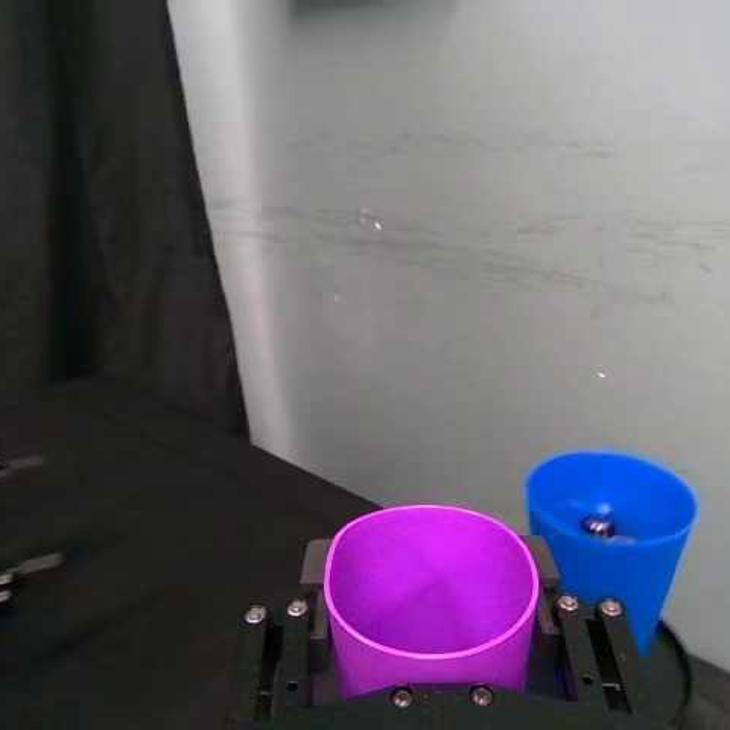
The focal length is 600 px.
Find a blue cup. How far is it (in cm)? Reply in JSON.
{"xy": [581, 487], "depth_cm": 26.2}
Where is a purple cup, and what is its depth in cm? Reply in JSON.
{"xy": [432, 586], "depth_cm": 16.9}
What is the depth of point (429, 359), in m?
0.820
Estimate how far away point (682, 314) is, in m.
0.591
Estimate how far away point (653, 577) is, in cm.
21.0
